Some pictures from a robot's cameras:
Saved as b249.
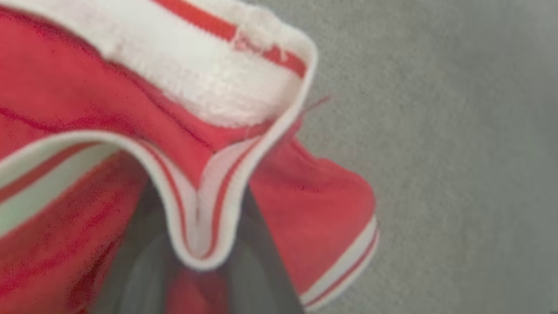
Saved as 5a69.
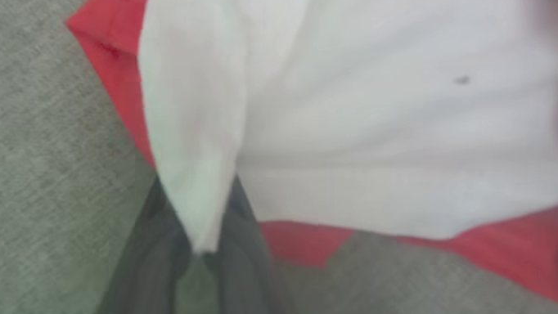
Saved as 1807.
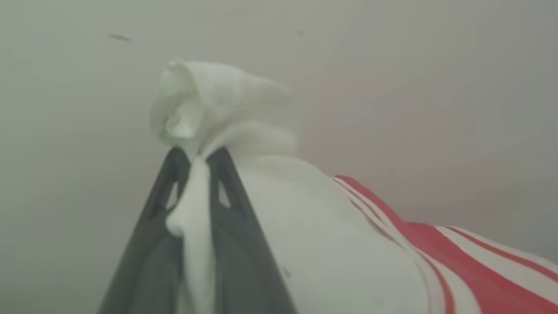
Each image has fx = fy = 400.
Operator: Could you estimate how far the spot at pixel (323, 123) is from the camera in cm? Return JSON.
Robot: {"result_cm": 29.4}
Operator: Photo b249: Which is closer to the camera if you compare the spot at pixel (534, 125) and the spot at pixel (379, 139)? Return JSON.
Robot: {"result": "spot at pixel (379, 139)"}
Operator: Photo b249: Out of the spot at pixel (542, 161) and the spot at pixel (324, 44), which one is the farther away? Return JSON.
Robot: {"result": "spot at pixel (542, 161)"}
